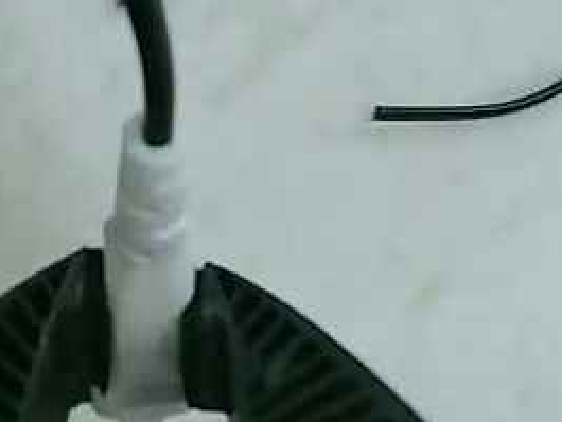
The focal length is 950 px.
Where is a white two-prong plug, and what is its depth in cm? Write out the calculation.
Position in the image: (143, 208)
Edges: (104, 274), (193, 280)
Apparent size = sqrt((193 - 104)**2 + (280 - 274)**2) = 89 px
Real size ~ 1.2 cm
Distance = focal length * real size / apparent size = 950 * 1.2 / 89 = 12.8 cm
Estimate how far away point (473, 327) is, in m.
0.24
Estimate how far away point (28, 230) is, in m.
0.25
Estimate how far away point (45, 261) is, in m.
0.25
